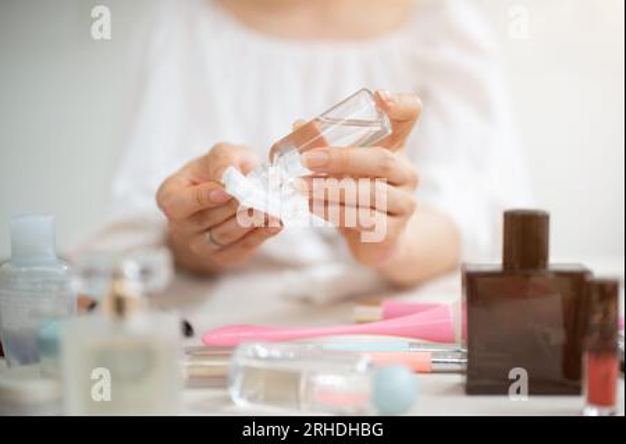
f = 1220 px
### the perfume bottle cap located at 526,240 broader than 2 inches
no

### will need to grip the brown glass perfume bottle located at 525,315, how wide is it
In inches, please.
The brown glass perfume bottle located at 525,315 measures 3 inches across.

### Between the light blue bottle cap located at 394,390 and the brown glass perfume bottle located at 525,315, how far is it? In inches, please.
The real-world distance between the brown glass perfume bottle located at 525,315 and the light blue bottle cap located at 394,390 is approximately 3 inches.

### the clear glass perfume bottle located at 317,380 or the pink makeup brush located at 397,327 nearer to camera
Of the clear glass perfume bottle located at 317,380 and the pink makeup brush located at 397,327, the camera is closer to the clear glass perfume bottle.

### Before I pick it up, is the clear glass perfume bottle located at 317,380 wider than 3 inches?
no

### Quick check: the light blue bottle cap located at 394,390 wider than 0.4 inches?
yes

